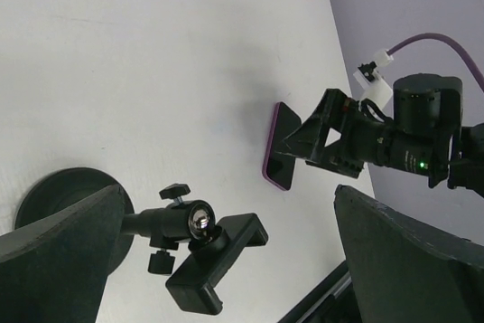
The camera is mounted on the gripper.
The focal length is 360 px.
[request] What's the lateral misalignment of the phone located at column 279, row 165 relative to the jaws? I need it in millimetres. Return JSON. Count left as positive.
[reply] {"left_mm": -80}
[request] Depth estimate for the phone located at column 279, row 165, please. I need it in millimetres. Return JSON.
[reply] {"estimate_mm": 591}
